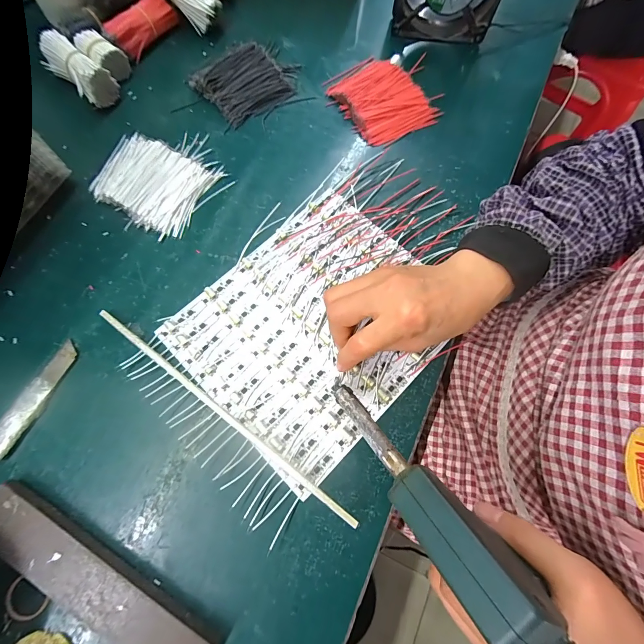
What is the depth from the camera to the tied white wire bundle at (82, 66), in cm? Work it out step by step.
Edge pixels: (39, 36), (118, 100)
Physical size across the view ~ 11.5 cm
Size in pixels = sqrt((118 - 39)**2 + (100 - 36)**2) = 102 px
Focal length ~ 320 px
Distance from the camera = focal length * physical size / size in pixels = 320 * 11.5 / 102 = 36.1 cm
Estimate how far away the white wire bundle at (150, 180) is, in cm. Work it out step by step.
Edge pixels: (207, 136), (143, 229)
Physical size across the view ~ 12.0 cm
Size in pixels = sqrt((207 - 143)**2 + (229 - 136)**2) = 113 px
Distance from the camera = focal length * physical size / size in pixels = 320 * 12.0 / 113 = 34.0 cm
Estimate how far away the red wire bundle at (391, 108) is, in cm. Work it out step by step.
Edge pixels: (360, 64), (415, 130)
Physical size across the view ~ 10.3 cm
Size in pixels = sqrt((415 - 360)**2 + (130 - 64)**2) = 86 px
Distance from the camera = focal length * physical size / size in pixels = 320 * 10.3 / 86 = 38.3 cm
